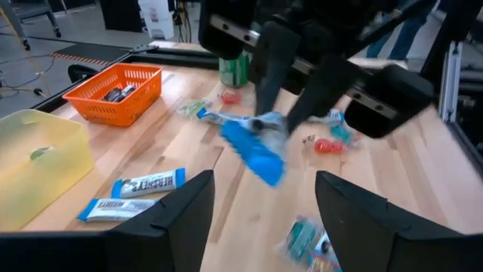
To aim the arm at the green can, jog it 3.1 centimetres left and 1.8 centimetres up.
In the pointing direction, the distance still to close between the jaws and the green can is 43.2 centimetres.
